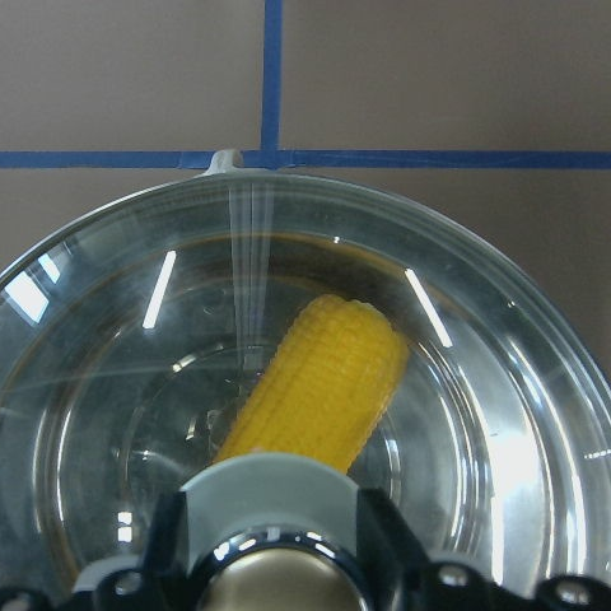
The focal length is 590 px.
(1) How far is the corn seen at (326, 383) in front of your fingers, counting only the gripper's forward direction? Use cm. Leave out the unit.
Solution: 7.2
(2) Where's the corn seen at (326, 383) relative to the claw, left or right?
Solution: right
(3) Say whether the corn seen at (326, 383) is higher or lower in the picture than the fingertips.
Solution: higher
